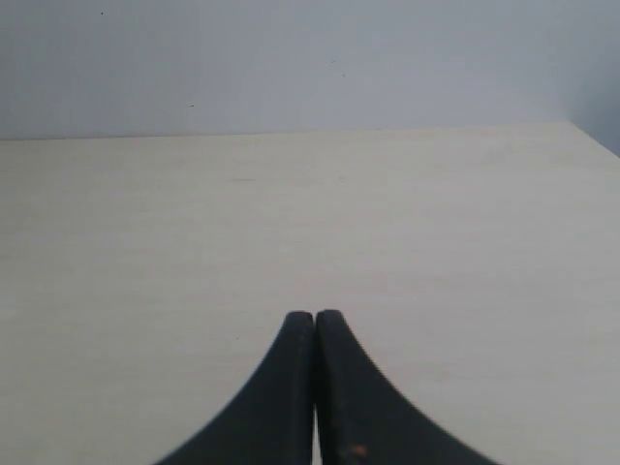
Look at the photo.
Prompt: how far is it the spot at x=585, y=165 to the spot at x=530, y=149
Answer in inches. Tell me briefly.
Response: roughly 2.7 inches

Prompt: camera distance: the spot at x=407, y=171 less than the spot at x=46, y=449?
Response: No

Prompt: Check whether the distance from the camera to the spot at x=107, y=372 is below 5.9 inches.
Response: No

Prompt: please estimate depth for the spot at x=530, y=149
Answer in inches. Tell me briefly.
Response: It's 24.9 inches away.

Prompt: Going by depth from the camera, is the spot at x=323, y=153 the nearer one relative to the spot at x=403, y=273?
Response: No

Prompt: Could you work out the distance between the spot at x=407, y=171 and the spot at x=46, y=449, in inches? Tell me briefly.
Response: ~17.6 inches

